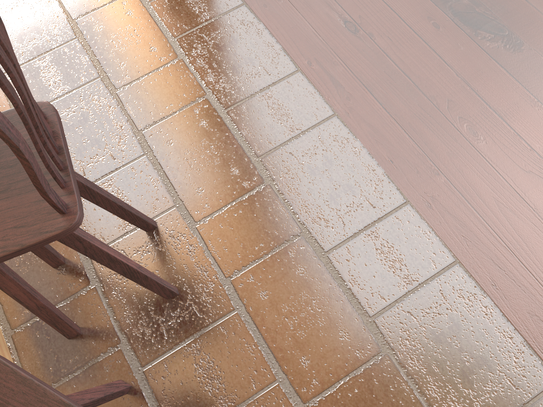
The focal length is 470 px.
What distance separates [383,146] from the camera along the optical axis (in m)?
2.04

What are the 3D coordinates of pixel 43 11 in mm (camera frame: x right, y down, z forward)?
(-1212, -1021, 2497)

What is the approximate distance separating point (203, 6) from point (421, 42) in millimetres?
1111

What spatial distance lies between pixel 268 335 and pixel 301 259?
32 centimetres

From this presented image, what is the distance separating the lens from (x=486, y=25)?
227cm

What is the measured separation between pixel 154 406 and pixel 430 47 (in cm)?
196

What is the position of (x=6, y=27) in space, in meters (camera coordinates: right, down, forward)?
(-1.39, -0.92, 2.47)

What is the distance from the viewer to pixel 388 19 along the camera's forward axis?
2.32 meters

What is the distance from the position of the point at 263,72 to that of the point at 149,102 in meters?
0.56

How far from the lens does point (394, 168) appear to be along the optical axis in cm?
200

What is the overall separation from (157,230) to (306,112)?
0.85m

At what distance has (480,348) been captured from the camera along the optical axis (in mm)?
1694

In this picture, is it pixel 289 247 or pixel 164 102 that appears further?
pixel 164 102

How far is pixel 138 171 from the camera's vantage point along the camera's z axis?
6.80ft

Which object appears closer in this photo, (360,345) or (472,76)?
(360,345)

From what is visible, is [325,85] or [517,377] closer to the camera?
[517,377]

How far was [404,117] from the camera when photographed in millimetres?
2095

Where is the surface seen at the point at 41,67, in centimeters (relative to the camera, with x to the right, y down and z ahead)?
(-115, -68, 234)

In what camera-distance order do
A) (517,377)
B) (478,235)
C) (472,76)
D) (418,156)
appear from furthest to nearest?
1. (472,76)
2. (418,156)
3. (478,235)
4. (517,377)

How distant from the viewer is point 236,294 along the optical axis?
1829 millimetres

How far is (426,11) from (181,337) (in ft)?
6.27

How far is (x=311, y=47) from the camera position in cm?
228

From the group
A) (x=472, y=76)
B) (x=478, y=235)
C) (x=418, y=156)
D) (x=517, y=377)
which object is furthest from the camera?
(x=472, y=76)
